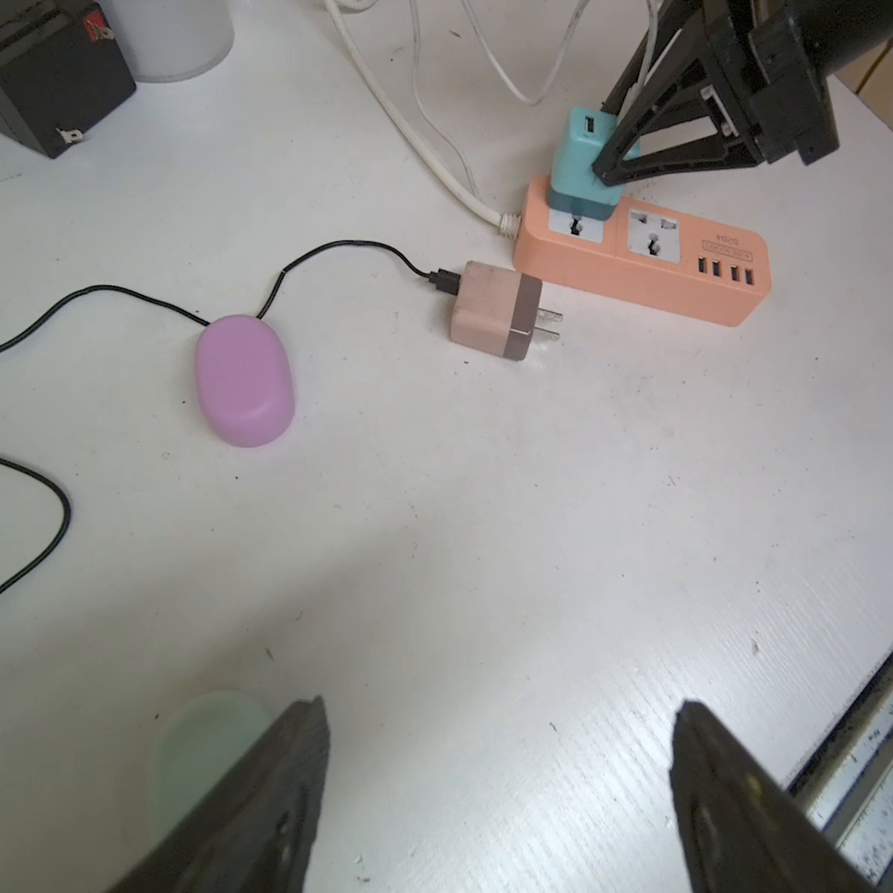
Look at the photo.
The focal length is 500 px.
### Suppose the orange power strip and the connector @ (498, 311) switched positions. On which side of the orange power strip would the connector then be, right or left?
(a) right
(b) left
(a) right

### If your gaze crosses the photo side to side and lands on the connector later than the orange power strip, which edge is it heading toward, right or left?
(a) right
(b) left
(b) left

